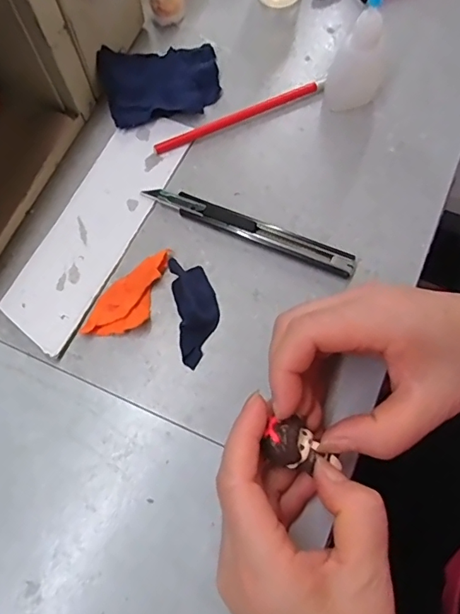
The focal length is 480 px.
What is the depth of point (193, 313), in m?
0.287
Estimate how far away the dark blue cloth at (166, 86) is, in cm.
35.1
